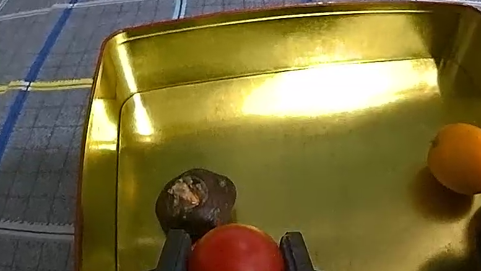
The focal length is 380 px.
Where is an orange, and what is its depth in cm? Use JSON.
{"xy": [465, 160], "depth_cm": 15.6}
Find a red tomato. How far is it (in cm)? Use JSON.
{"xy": [235, 264], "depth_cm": 9.9}
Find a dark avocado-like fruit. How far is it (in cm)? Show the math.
Pixel: (197, 199)
Endpoints: (161, 192), (232, 216)
Apparent size = sqrt((232 - 161)^2 + (216 - 192)^2) = 75 px
Physical size ≈ 3.2 cm
Depth = focal length * physical size / apparent size = 380 * 3.2 / 75 = 16.2 cm
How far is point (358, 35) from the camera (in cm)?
22.0
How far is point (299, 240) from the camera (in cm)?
11.1
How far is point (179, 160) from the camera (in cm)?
20.0
